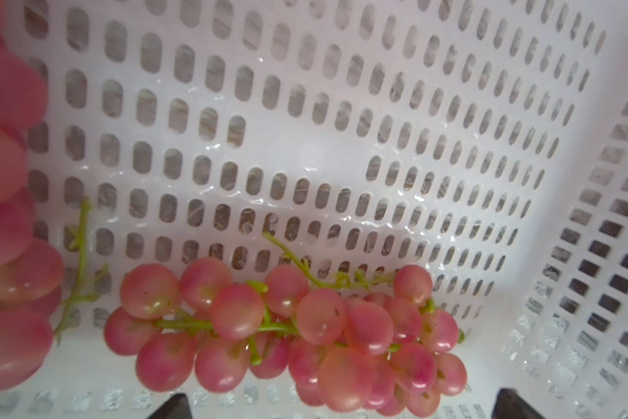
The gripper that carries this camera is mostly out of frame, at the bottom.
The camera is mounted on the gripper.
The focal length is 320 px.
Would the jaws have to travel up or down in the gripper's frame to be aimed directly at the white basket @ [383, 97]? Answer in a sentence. In the gripper's own frame, pointing straight at the white basket @ [383, 97] requires the gripper to move up.
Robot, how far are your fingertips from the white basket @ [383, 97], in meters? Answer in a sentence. Measured from the fingertips, the white basket @ [383, 97] is 0.106 metres away.
